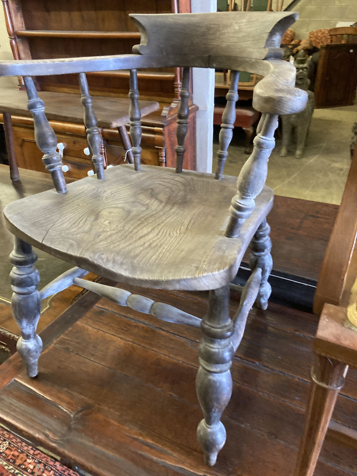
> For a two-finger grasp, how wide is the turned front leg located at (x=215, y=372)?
It measures about 6.2 centimeters.
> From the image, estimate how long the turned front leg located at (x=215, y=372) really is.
34.7 centimeters or so.
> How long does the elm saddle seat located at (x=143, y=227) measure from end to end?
Looks like 51.1 centimeters.
